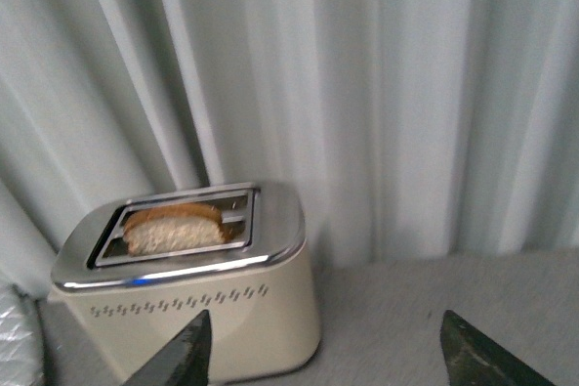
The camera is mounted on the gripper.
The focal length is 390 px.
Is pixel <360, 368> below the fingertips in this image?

Yep.

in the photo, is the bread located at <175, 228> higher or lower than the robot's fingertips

The bread located at <175, 228> is higher in the photo.

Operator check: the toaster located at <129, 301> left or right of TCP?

Looks like left.

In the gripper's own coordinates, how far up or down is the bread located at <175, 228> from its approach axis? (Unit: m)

The up/down move of the end effector in its own frame that lines it up with the bread located at <175, 228> is 0.104 metres down.

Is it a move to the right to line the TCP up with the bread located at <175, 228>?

nope

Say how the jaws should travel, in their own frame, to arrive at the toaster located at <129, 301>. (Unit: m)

It's 0.154 metres to the left, 0.162 metres down and 0.200 metres forward in the gripper's frame.

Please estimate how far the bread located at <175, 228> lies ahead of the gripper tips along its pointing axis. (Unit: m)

0.234 metres.

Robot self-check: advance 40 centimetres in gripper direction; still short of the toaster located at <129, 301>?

nope

